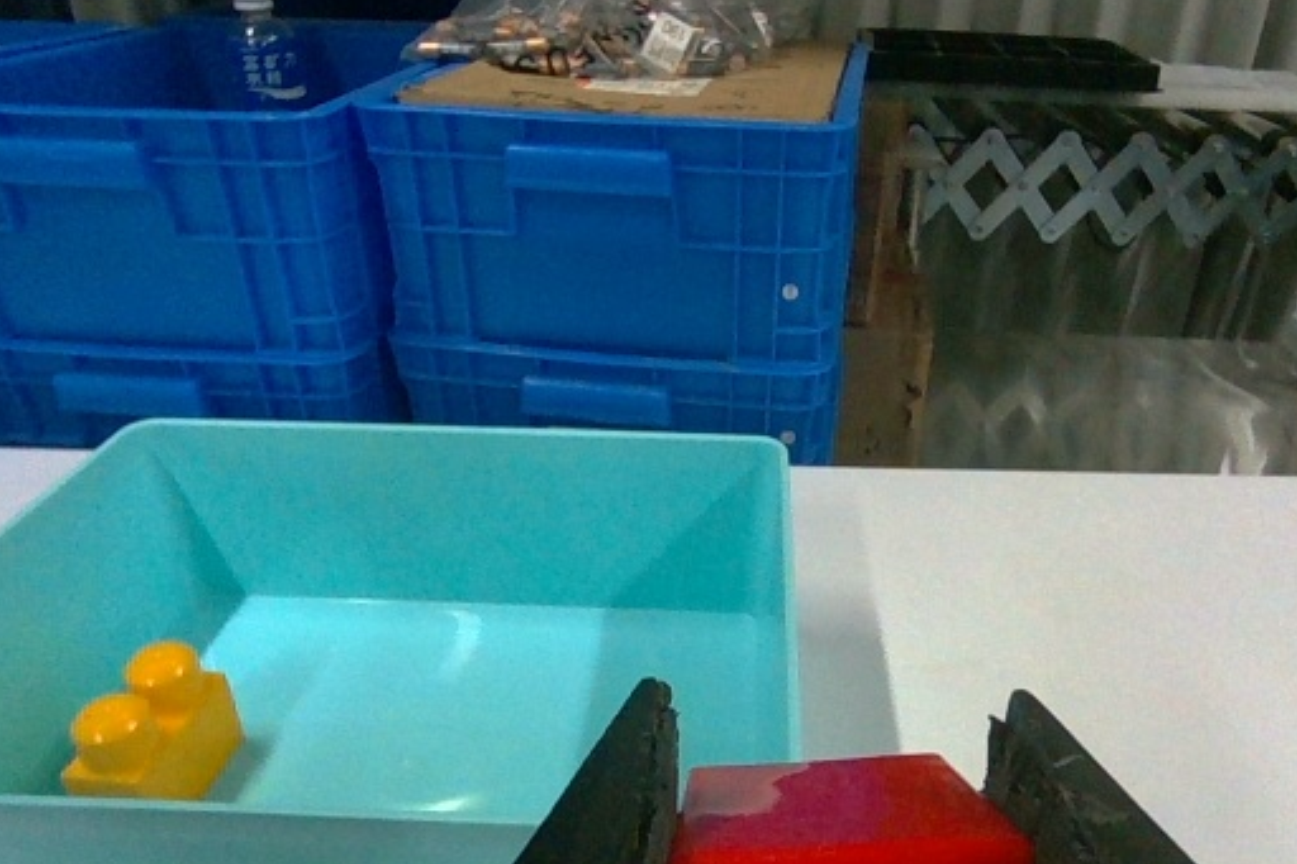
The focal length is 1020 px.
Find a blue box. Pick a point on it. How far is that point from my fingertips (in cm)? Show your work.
Where the fingertips would meet: at (816, 729), depth ≈ 10.1 cm
Blue box: at (601, 234), depth ≈ 65.8 cm
Forward = object depth - fingertip depth = 65.8 - 10.1 = 55.7 cm
Right of the fingertips ≈ -9.0 cm
Down from the fingertips ≈ -19.4 cm
Total distance = sqrt(forward^2 + right^2 + down^2) = sqrt(55.7^2 + (-9.0)^2 + (-19.4)^2) = 59.7 cm
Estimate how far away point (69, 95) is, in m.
0.82
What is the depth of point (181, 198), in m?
0.63
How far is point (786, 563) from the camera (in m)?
0.39
